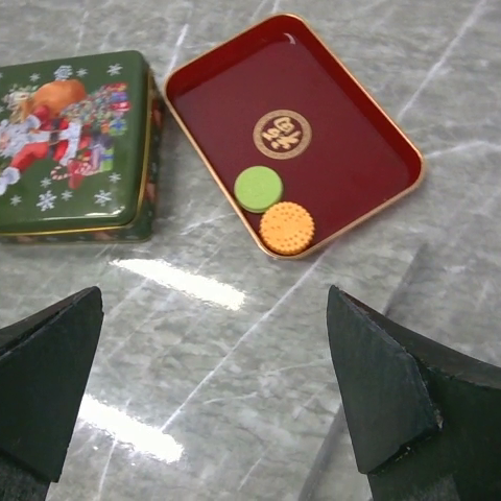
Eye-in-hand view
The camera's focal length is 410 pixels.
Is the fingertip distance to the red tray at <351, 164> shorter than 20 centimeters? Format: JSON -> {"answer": false}
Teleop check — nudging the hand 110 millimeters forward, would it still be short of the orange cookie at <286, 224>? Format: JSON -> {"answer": true}
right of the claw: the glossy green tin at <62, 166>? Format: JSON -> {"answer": false}
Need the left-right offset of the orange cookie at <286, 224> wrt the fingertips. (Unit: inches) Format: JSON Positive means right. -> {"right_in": 2.3}
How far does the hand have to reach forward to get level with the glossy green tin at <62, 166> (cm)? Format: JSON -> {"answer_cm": 20.4}
